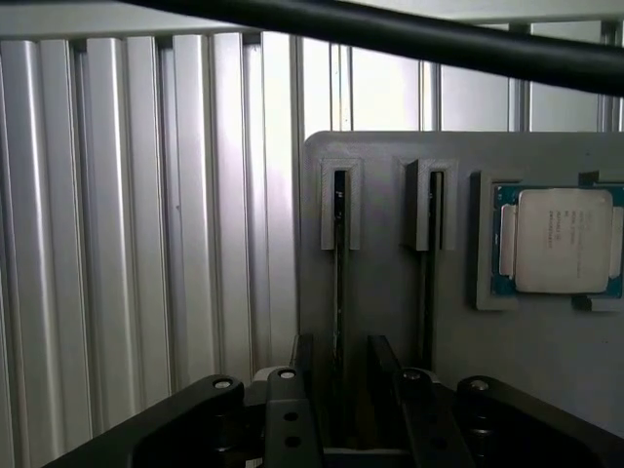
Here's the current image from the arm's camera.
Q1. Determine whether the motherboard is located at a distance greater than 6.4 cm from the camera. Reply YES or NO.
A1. not in this picture

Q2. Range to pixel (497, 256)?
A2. 15.6 cm

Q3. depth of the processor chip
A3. 15.2 cm

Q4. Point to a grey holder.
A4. (390, 175)

